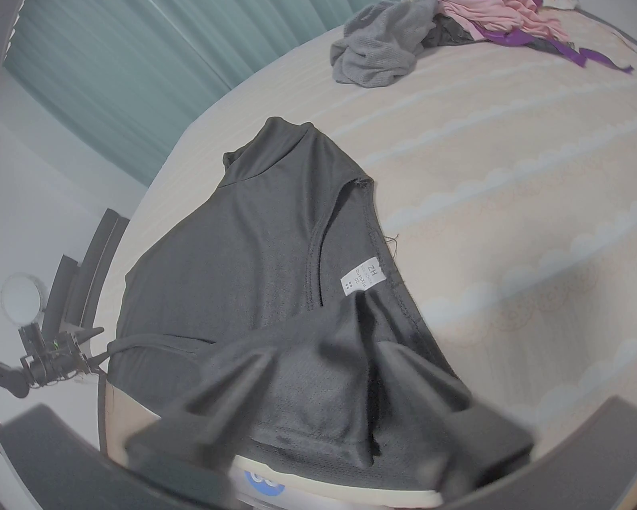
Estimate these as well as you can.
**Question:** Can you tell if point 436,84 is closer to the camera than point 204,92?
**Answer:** Yes

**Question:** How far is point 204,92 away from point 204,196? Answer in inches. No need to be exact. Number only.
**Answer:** 60

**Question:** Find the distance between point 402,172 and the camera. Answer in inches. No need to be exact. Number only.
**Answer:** 7

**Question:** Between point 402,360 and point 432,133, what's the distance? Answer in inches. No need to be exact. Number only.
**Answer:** 8

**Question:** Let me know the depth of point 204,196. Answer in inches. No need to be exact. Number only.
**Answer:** 14

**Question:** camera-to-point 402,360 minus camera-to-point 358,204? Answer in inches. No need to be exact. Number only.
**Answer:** -3

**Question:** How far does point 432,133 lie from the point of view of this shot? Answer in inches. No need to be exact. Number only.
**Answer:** 7

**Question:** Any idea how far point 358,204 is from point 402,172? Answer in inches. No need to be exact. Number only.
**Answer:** 2

